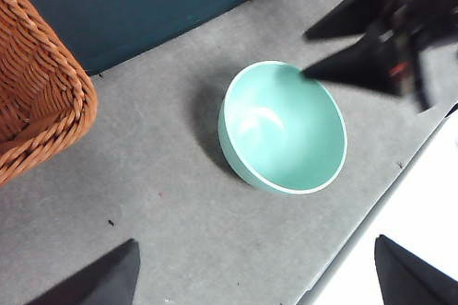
What's the distance from the claw tips to the teal bowl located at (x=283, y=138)? Measure in m. A rough figure will do. Reply in plain English.
0.29 m from the fingertips.

Report the distance the basket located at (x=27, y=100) lies ahead of the fingertips along the gripper's heading. Measure in m. A rough figure will do. Reply in plain English.
Looks like 0.18 m.

Is the basket positioned to the left or right of the gripper in this frame? Reply in plain English.
Left, as far as I can tell.

